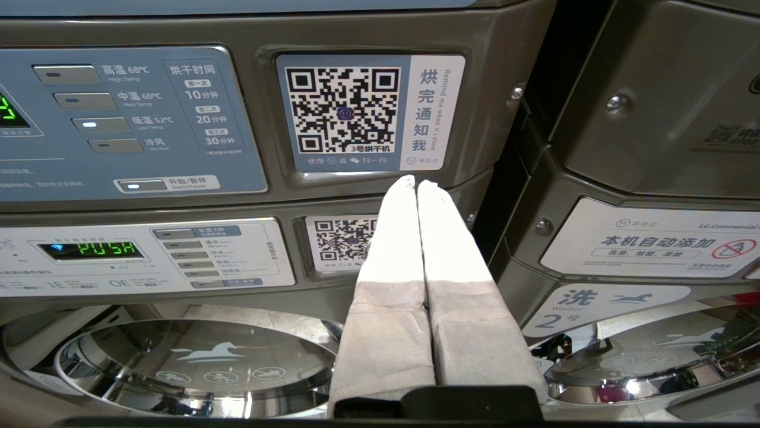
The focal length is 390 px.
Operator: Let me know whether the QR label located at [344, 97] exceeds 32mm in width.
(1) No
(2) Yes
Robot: (2) Yes
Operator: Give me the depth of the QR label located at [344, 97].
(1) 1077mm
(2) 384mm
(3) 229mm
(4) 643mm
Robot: (3) 229mm
